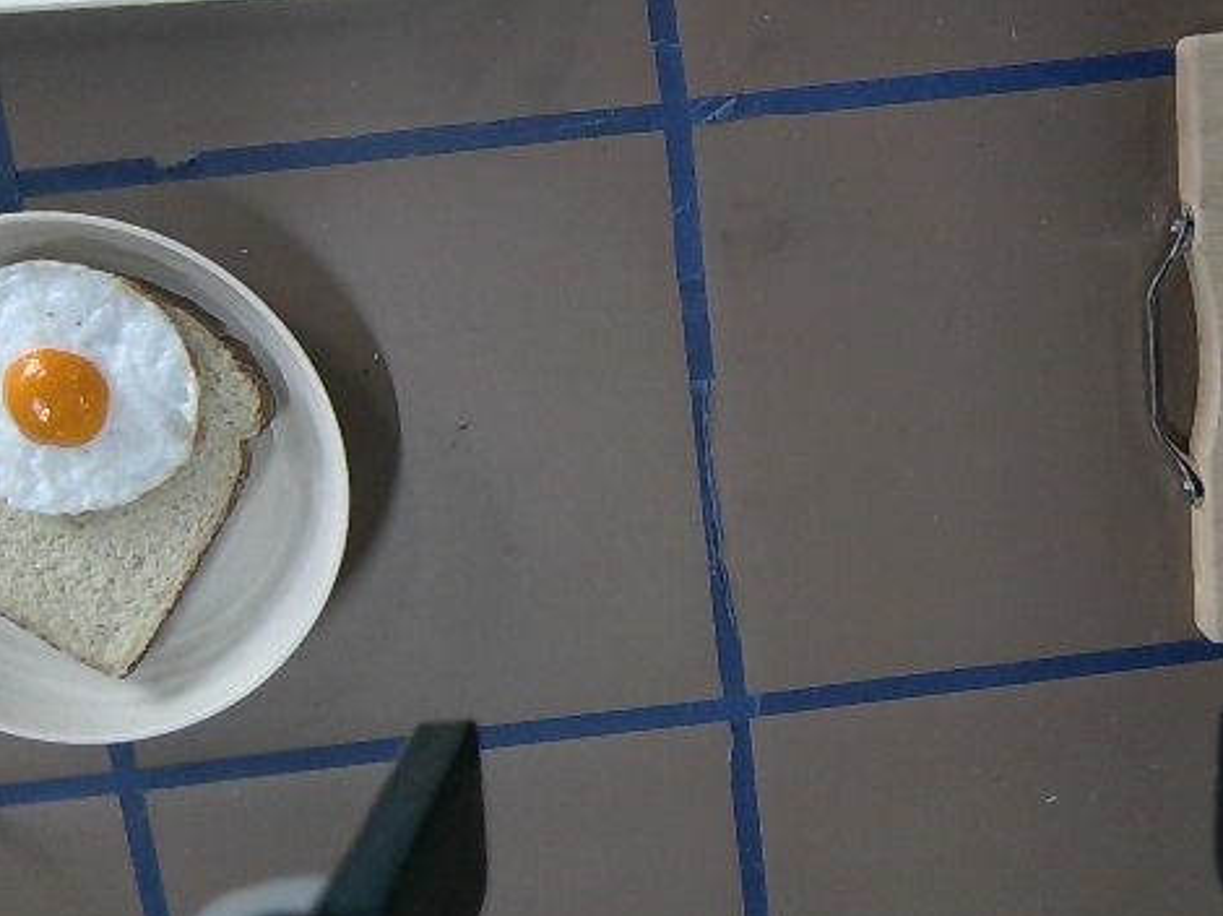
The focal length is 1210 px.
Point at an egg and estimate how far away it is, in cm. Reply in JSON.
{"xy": [66, 378], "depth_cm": 42.3}
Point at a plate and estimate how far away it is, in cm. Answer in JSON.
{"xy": [258, 592], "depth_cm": 46.2}
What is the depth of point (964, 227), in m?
0.463
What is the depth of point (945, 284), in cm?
46.6
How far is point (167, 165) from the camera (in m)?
0.443
